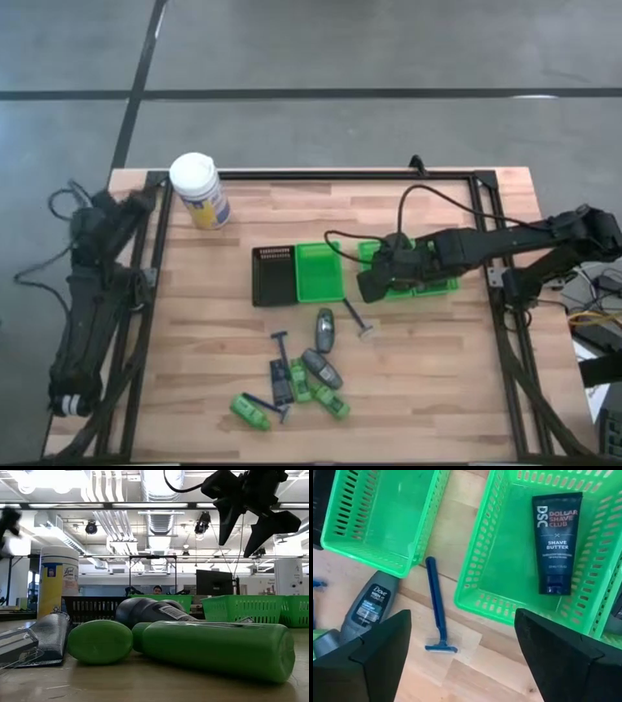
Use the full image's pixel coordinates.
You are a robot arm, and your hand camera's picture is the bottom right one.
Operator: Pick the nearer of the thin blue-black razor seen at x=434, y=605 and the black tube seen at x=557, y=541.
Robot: black tube
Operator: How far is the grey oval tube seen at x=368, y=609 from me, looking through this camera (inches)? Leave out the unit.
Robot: 9.8
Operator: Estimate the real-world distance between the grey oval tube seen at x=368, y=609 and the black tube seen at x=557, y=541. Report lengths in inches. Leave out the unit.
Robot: 8.5
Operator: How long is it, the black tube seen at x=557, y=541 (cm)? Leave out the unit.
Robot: 10.1
